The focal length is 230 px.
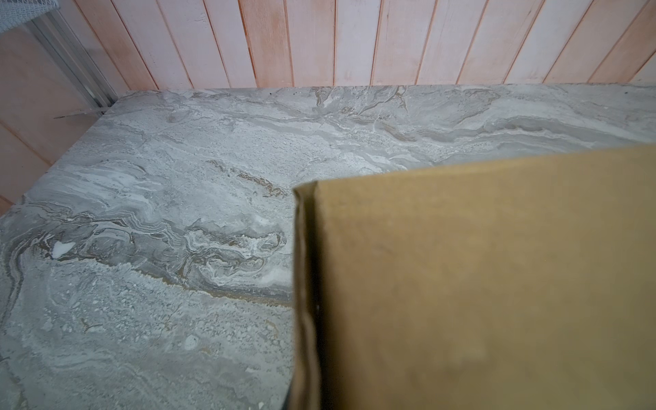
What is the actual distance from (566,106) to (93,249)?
633mm

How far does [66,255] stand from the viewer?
0.23 meters

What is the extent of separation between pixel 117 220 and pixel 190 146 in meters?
0.12

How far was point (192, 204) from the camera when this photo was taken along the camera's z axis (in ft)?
0.85

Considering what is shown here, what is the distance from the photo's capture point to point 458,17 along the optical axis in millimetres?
334

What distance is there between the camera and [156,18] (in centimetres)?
34.9

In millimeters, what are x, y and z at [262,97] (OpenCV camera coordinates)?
(-99, -179, 386)

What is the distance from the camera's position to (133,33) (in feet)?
1.20

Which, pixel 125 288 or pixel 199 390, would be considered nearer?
pixel 199 390

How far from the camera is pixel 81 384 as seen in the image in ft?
0.55

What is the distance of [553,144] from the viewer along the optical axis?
29.6 cm

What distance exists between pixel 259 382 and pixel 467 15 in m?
0.49

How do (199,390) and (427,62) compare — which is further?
(427,62)

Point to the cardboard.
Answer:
[479, 284]

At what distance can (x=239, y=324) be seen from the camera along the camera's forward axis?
7.34 inches

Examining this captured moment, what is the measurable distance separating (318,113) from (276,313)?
276 mm

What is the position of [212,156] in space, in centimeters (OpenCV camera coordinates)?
(-14.4, -6.8, 30.6)

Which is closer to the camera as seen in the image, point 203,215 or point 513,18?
point 203,215
